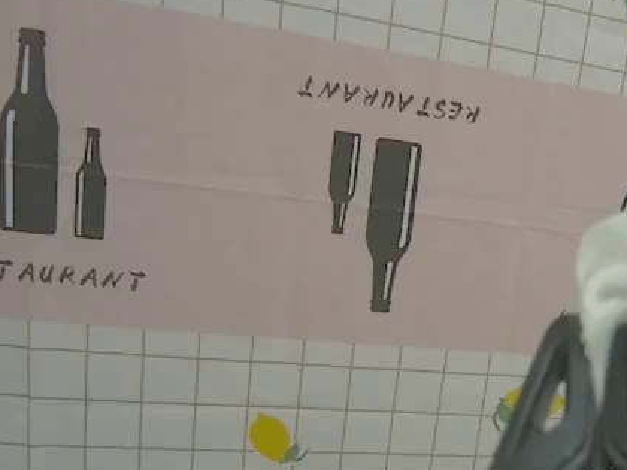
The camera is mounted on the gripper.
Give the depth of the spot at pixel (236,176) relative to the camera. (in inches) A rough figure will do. 30
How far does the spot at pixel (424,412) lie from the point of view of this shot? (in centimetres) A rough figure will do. 80
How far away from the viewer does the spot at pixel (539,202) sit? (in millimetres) 761
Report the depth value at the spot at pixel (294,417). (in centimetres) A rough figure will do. 80
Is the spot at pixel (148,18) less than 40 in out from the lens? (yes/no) yes
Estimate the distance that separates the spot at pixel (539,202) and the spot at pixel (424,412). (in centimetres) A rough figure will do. 27
